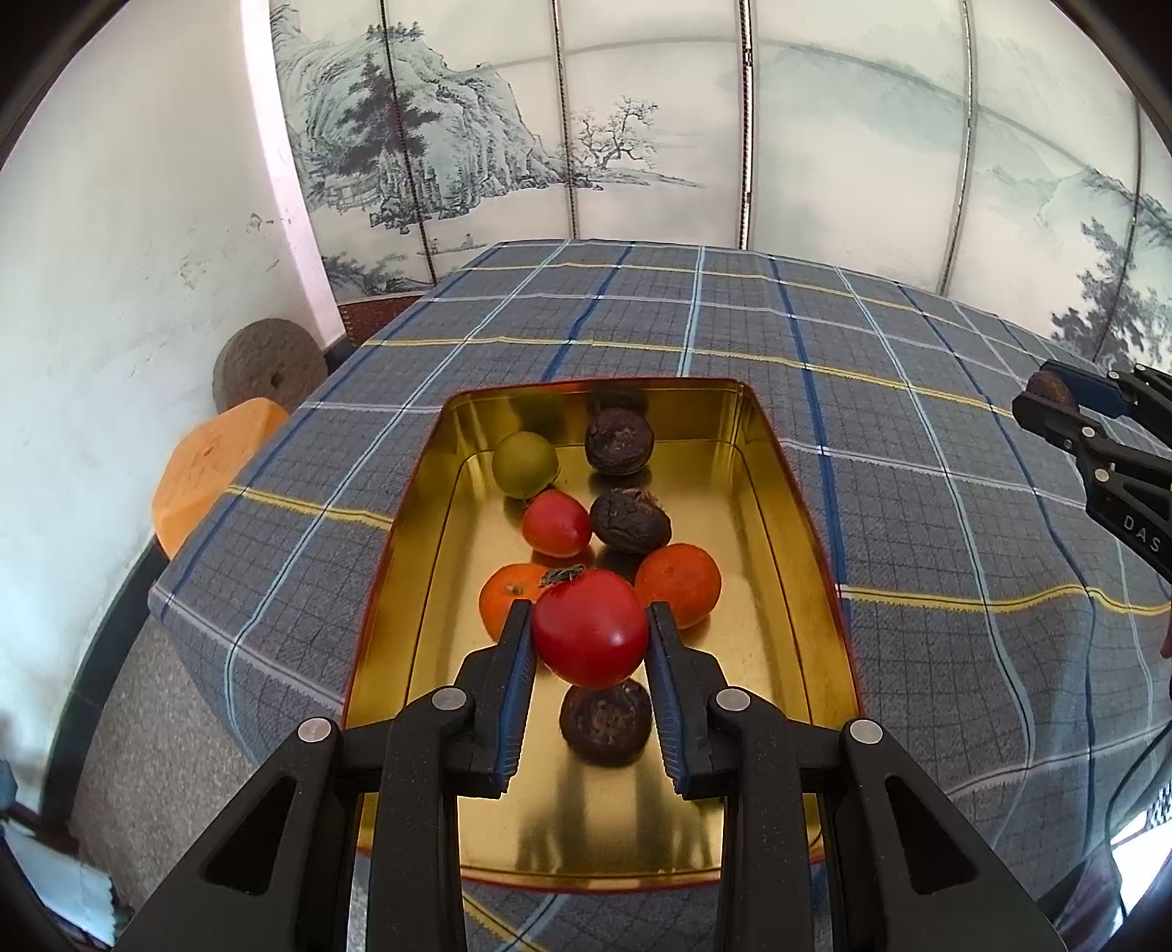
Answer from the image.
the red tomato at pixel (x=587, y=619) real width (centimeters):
2.7
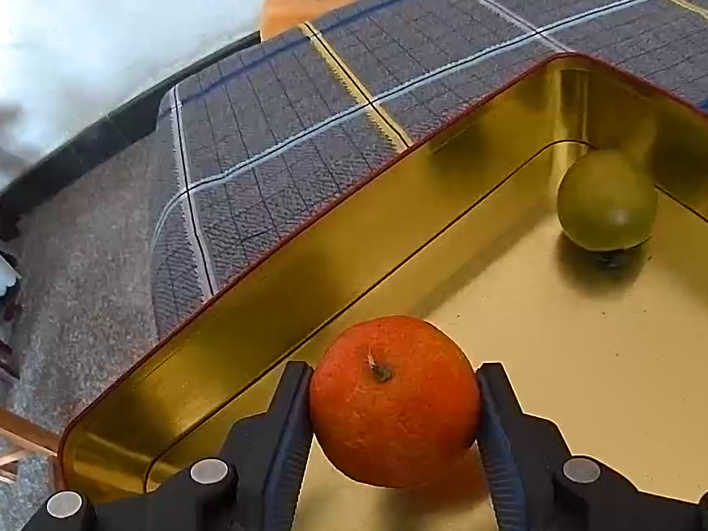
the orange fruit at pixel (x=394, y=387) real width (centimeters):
3.7
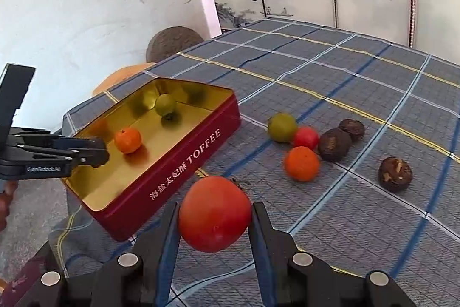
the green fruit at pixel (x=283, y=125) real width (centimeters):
3.6
